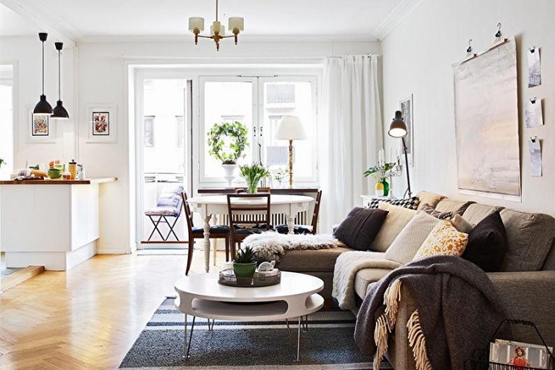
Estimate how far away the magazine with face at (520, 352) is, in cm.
239.5
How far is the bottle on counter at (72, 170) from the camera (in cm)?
629.3
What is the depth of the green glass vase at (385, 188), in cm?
594.5
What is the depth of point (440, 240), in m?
2.973
